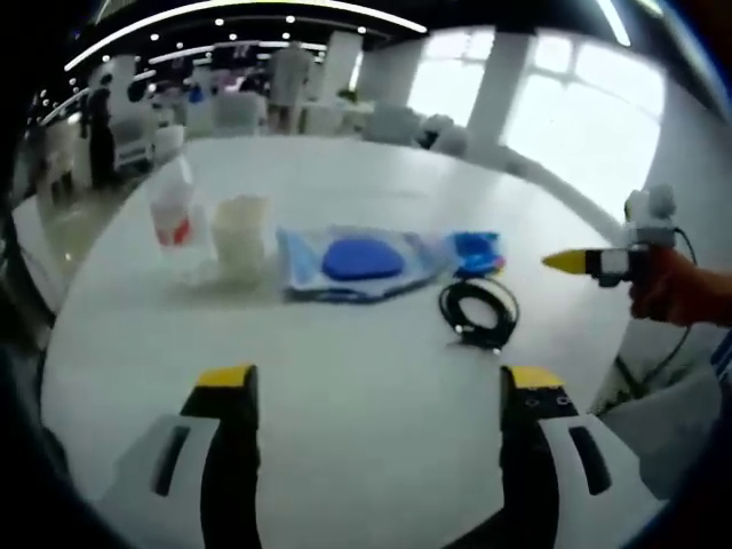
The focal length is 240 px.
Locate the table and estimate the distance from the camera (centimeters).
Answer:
(479, 312), 30.5 centimeters

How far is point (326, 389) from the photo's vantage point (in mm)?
187

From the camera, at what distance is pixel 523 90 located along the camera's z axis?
1.760 m

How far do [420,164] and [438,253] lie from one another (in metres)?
0.661

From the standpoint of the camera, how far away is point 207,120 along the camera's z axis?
253.2cm

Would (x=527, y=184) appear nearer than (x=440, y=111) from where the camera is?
Yes

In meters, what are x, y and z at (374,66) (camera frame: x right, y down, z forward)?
(-0.017, -4.594, 4.127)

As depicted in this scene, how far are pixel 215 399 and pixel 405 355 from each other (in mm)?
191

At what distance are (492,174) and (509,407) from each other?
143.9 cm

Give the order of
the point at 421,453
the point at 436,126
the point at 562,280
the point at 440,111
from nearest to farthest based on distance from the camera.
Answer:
the point at 421,453 → the point at 562,280 → the point at 436,126 → the point at 440,111

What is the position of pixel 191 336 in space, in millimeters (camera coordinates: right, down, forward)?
(-180, 67, 181)

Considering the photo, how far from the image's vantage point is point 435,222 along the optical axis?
0.485m

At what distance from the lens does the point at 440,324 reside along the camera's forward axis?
10.85 inches

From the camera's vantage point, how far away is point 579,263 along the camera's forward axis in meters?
0.182

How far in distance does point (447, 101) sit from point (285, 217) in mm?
3721

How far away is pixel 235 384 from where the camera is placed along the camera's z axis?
3.17 inches

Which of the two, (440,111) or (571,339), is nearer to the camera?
(571,339)

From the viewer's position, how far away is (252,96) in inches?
59.85
